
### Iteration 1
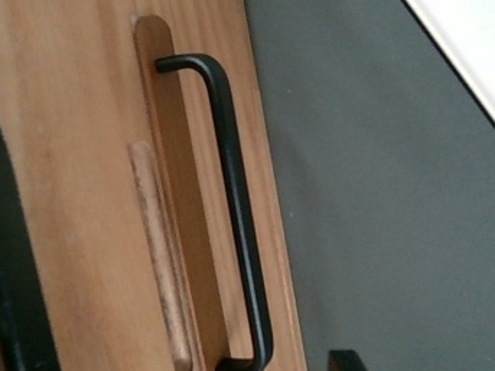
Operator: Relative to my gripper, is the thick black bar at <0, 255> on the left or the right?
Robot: left

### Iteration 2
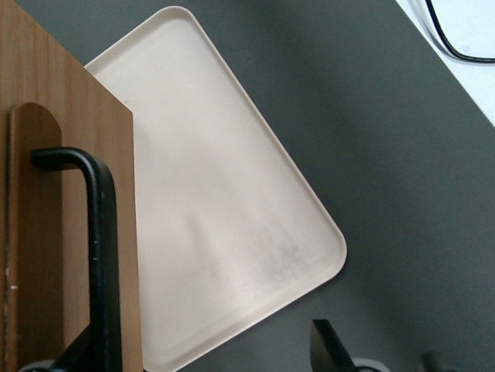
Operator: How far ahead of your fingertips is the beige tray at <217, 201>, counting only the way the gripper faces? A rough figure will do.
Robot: 244 millimetres

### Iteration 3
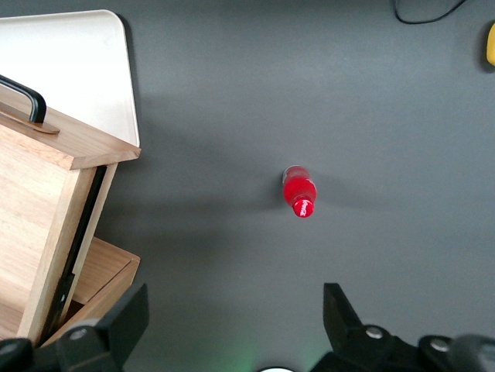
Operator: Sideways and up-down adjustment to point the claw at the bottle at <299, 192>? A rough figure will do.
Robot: right by 77 millimetres / up by 10 millimetres
